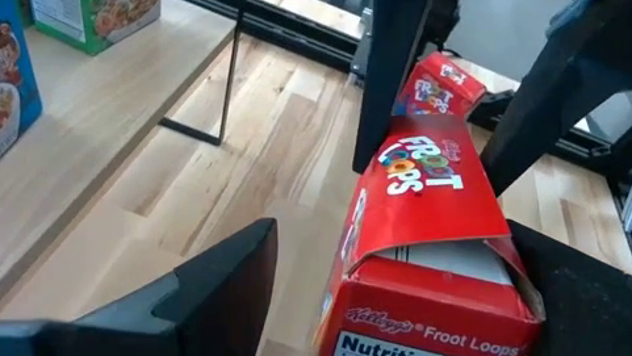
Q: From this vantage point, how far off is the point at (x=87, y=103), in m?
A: Measured from the camera, the point at (x=87, y=103) is 0.258 m away.
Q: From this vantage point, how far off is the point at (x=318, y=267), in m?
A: Measured from the camera, the point at (x=318, y=267) is 0.397 m away.
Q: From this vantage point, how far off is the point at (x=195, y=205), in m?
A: Measured from the camera, the point at (x=195, y=205) is 0.408 m away.
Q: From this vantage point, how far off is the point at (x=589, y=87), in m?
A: Measured from the camera, the point at (x=589, y=87) is 0.101 m away.
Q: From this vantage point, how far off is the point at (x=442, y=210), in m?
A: Measured from the camera, the point at (x=442, y=210) is 0.084 m away.
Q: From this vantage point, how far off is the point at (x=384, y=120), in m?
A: Measured from the camera, the point at (x=384, y=120) is 0.118 m away.
